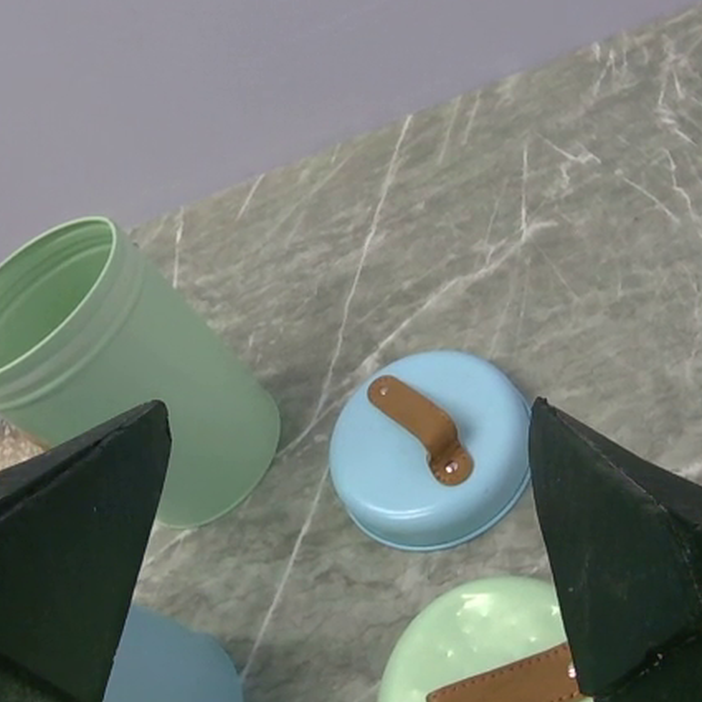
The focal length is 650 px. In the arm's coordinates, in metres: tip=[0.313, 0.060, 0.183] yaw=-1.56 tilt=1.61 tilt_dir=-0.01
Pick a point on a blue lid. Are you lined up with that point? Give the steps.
Blue lid: pixel (385, 483)
Going straight down, the gripper lands at: (526, 628)
Gap right in the image ≈ -0.058 m
Gap up in the image ≈ 0.076 m
Image right, in the arm's axes = (cos(yaw), sin(yaw)) = (cos(-1.56), sin(-1.56)) = (0.011, -1.000)
Image up, in the arm's axes = (-sin(yaw), cos(yaw)) = (1.000, 0.011)
Move = gap right × image right + gap up × image up = -0.058 × (0.011, -1.000) + 0.076 × (1.000, 0.011) = (0.075, 0.059) m
Target = tip + move = (0.313, 0.060) + (0.075, 0.059) = (0.388, 0.119) m
Distance to move = √(0.075² + 0.059²) = 0.095 m
Lined up (within 0.02 m)? 0.095 ≥ 0.02, so no
